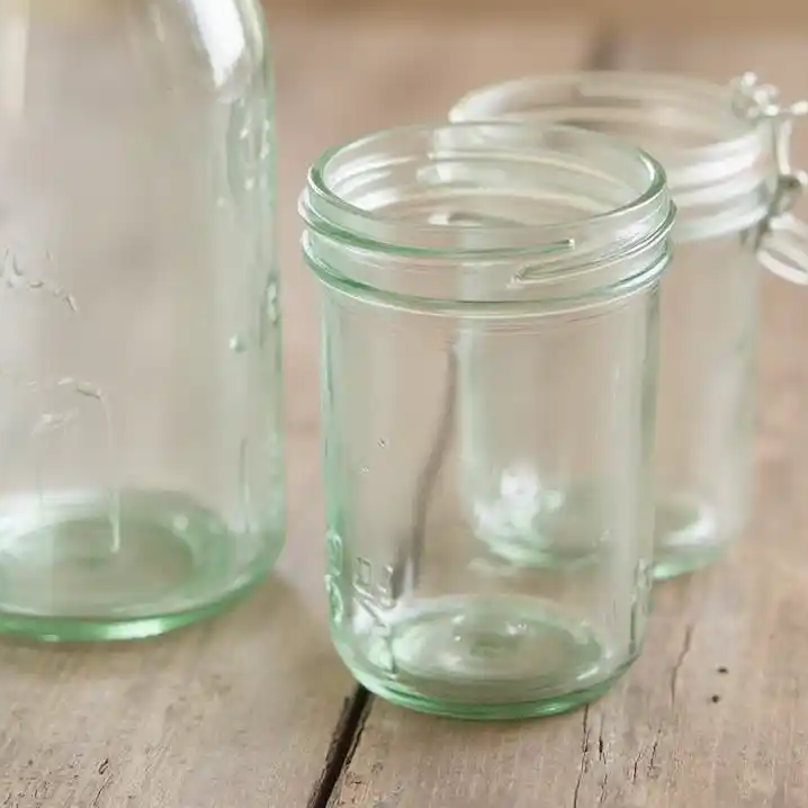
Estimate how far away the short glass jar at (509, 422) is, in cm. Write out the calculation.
Endpoints: (487, 123), (487, 718)
Physical size ≈ 13.8 cm
Size in pixels = 718 − 123 = 595 px
Focal length ≈ 3750 px
Distance = focal length × physical size / size in pixels = 3750 × 13.8 / 595 = 87.0 cm
